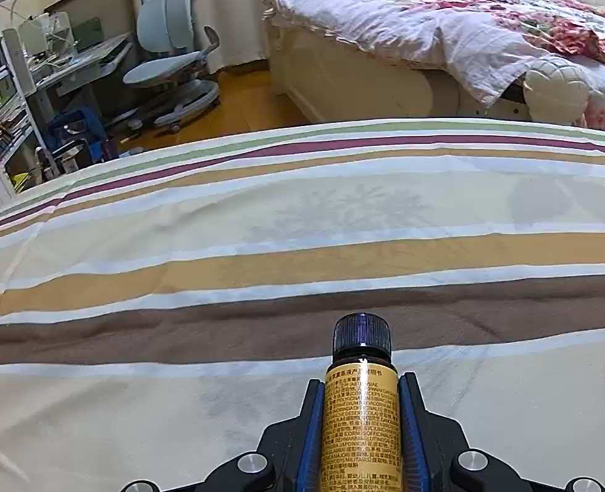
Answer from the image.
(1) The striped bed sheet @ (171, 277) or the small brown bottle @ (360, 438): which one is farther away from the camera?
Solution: striped bed sheet
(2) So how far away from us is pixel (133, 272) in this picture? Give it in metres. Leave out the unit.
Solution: 0.190
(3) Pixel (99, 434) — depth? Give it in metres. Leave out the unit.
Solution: 0.124
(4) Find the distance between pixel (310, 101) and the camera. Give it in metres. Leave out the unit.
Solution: 1.600
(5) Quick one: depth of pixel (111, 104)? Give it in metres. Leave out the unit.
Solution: 2.267
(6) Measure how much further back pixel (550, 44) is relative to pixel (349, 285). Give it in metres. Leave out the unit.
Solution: 0.290
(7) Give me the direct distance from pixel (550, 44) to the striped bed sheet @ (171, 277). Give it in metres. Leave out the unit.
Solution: 0.626
